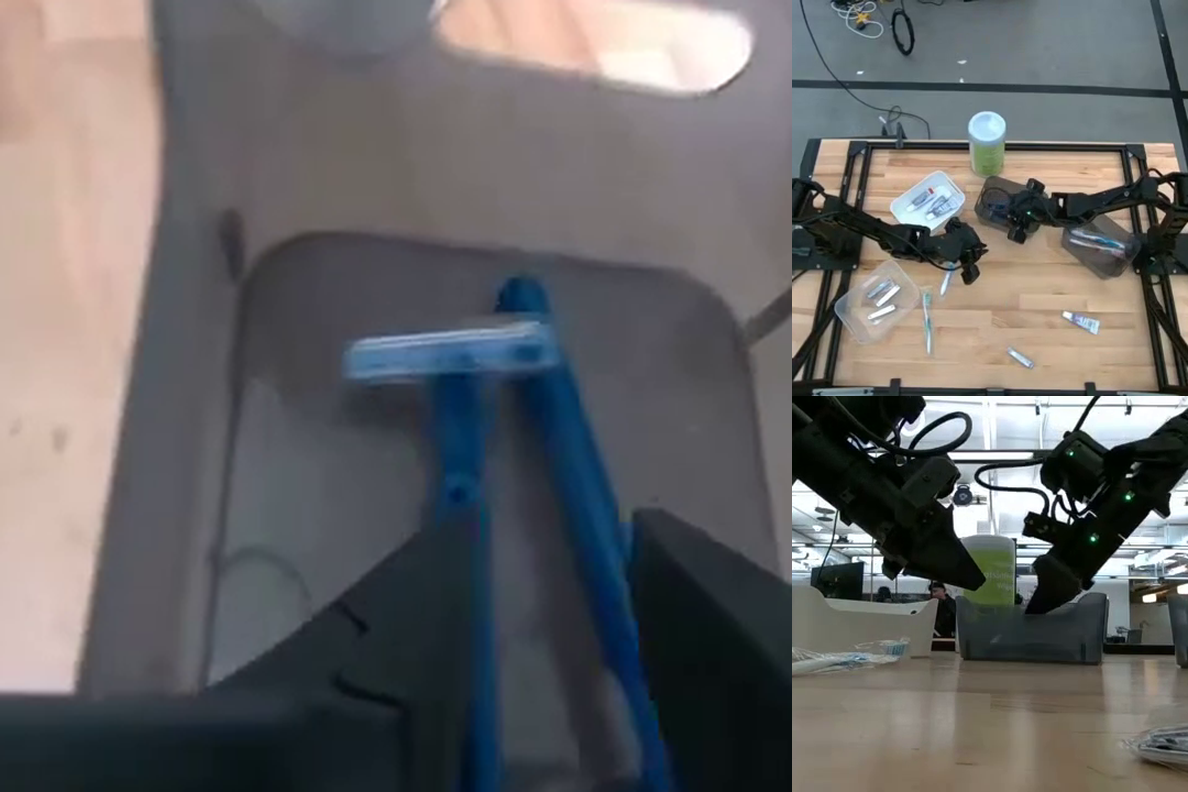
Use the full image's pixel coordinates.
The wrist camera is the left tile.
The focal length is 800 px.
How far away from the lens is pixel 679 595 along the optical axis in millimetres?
81

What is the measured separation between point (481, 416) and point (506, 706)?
5.7 cm

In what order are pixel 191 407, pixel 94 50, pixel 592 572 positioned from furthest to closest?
1. pixel 94 50
2. pixel 191 407
3. pixel 592 572

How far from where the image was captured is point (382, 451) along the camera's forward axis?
16.6 cm

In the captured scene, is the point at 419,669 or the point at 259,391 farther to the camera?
the point at 259,391

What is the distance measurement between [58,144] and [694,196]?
152 millimetres

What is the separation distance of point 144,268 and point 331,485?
0.201ft

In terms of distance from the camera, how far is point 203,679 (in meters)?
0.15

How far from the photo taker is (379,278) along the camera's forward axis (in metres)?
0.18

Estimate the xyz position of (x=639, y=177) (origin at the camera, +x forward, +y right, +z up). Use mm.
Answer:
(204, 64, 57)

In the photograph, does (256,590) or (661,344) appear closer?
(256,590)

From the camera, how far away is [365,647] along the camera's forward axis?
67 millimetres

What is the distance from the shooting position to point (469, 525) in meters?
0.10

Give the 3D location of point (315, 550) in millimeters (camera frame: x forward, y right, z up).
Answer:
(157, -15, -30)

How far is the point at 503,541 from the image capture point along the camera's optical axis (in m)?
0.16

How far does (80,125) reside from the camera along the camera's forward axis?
0.19m

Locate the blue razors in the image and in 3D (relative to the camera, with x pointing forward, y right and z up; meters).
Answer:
(454,444), at (0.164, 0.012, -0.010)

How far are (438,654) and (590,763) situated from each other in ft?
0.30
